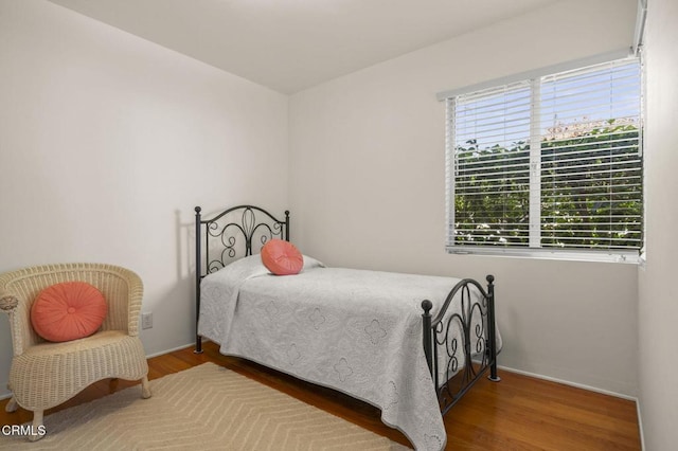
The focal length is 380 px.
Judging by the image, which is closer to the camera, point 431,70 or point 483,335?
point 483,335

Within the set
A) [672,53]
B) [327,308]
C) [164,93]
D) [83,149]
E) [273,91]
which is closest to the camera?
[672,53]

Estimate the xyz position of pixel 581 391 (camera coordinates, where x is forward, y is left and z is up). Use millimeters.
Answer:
(2320, -1483, -1016)

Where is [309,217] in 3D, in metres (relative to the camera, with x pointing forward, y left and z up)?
(3.89, 0.30, 0.08)

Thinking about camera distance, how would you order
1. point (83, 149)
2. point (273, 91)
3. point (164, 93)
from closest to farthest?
point (83, 149)
point (164, 93)
point (273, 91)

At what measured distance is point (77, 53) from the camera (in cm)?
258

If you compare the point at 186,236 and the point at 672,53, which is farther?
the point at 186,236

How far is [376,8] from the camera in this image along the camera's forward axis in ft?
8.25

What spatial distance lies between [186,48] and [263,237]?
5.89 ft

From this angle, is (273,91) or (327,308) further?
(273,91)

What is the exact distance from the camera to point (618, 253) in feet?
7.56

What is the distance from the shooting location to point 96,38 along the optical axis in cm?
267

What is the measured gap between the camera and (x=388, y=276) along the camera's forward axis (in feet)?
9.07

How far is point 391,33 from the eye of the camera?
2.82 metres

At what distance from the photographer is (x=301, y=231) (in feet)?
13.0

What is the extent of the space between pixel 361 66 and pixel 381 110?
18.2 inches

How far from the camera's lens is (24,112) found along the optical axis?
92.7 inches

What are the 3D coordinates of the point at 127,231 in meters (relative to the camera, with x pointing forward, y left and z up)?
(2.83, 1.58, -0.04)

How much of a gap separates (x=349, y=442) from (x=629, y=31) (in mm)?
2754

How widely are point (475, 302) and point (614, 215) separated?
0.99m

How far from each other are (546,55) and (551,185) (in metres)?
0.86

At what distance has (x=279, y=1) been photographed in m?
2.44

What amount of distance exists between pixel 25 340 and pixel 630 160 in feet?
11.8
